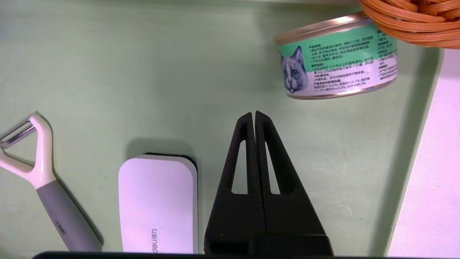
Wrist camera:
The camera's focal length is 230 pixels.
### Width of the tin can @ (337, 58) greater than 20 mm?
yes

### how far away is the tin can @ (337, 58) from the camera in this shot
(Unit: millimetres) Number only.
110

